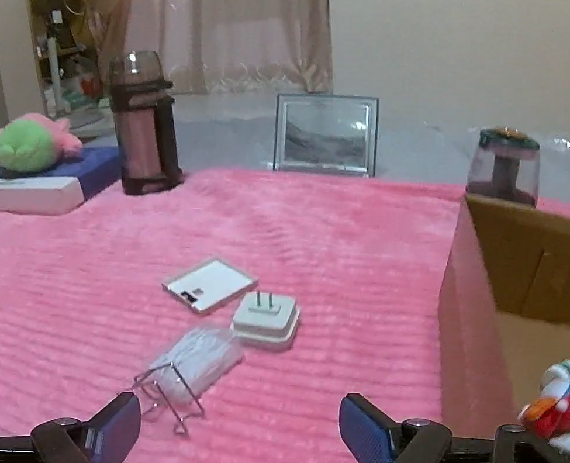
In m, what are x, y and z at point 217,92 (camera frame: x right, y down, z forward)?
(-0.340, -0.744, 2.228)

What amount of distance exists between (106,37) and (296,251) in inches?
86.88

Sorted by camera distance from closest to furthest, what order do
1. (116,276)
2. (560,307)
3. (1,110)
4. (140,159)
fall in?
(560,307) → (116,276) → (140,159) → (1,110)

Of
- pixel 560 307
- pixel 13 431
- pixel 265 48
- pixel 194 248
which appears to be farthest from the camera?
pixel 265 48

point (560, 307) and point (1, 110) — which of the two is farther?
point (1, 110)

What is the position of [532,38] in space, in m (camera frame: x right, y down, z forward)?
(0.813, -0.652, 1.171)

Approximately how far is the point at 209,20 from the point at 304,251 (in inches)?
75.25

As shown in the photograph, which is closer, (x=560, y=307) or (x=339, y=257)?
(x=560, y=307)

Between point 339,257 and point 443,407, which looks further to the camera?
point 339,257

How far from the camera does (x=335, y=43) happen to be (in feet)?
4.390

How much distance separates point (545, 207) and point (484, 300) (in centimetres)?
61.9

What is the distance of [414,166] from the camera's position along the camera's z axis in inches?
37.51

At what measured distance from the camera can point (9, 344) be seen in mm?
427

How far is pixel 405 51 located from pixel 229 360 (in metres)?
1.229

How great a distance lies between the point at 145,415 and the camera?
1.129ft

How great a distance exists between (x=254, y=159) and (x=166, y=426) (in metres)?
0.739

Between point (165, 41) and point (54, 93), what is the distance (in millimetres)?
687

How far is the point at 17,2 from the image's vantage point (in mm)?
1630

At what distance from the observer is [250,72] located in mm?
2161

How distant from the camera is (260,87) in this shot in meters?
2.187

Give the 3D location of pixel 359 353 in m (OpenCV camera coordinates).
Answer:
(0.074, 0.117, 0.412)

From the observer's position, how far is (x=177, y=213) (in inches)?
28.81

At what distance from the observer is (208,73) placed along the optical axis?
2202 mm
